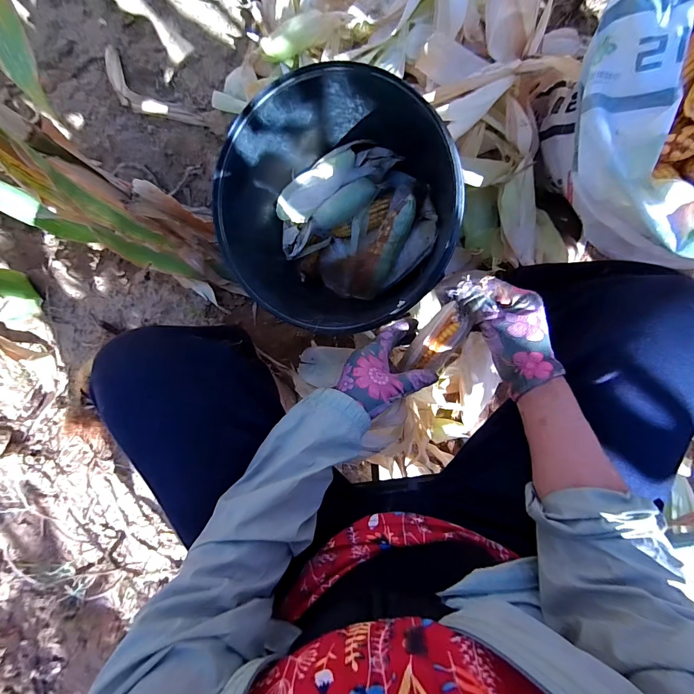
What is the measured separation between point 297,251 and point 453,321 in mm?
375

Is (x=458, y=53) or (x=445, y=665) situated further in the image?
(x=458, y=53)

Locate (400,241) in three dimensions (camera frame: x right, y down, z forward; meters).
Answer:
(0.096, -0.188, 0.624)

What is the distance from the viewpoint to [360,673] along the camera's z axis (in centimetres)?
18.3

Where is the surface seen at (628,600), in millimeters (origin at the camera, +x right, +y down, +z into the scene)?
(189, 170, 235)

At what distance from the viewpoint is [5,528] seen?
33.08 inches

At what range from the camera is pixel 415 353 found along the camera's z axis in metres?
0.412

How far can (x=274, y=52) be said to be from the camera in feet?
2.204

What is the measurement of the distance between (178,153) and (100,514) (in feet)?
2.814

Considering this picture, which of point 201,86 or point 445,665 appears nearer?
point 445,665

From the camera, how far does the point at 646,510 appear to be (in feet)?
0.859

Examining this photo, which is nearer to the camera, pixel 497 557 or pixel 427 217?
pixel 497 557

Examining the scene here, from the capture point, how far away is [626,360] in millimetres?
312

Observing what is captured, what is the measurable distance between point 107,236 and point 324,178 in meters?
0.386

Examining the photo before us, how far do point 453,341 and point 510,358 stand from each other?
69 millimetres

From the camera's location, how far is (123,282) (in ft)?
2.544

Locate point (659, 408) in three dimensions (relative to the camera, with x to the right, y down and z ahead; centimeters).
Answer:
(26.9, 5.3, 30.1)

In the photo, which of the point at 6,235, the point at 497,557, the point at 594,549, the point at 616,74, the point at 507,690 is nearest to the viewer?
the point at 507,690

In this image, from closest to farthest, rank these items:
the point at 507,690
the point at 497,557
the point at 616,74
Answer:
1. the point at 507,690
2. the point at 497,557
3. the point at 616,74

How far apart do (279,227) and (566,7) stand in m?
0.854

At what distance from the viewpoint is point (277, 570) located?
0.303 metres

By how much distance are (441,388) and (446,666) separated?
0.515 m

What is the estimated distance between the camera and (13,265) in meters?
0.802
